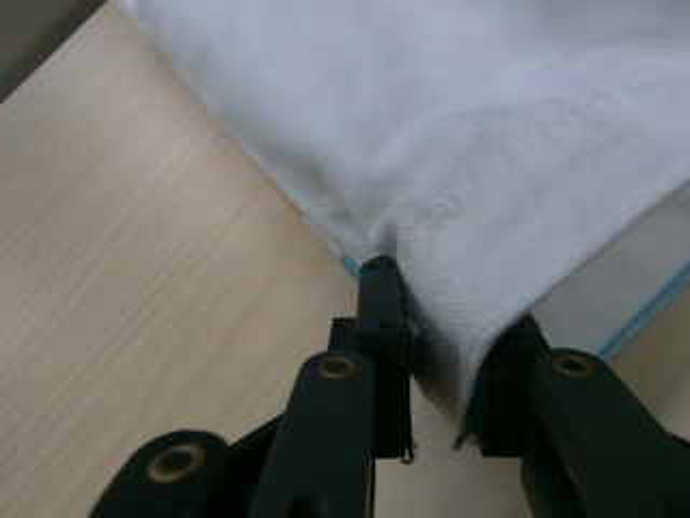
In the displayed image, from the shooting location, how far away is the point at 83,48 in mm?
353

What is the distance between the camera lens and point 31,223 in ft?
0.89

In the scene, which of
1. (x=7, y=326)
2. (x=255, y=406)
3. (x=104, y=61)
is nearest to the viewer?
(x=255, y=406)

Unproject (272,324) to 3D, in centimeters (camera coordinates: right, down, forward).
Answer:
(-2.5, 2.3, 16.9)

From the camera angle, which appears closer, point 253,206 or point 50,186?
point 253,206

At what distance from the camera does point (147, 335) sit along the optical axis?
0.19m

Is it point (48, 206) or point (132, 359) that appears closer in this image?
point (132, 359)

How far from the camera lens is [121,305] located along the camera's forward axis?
0.21m

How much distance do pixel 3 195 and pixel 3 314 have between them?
95 millimetres

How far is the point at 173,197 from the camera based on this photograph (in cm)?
22.5

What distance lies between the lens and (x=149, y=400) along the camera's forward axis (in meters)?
0.18

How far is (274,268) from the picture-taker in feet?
0.59

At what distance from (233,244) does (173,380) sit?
0.184ft

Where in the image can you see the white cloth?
[533, 130]

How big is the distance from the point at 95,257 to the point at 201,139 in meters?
0.07

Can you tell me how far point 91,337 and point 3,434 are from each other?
0.168 ft

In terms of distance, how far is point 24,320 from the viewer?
232 millimetres

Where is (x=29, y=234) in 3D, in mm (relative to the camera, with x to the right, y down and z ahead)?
(-168, -13, 266)
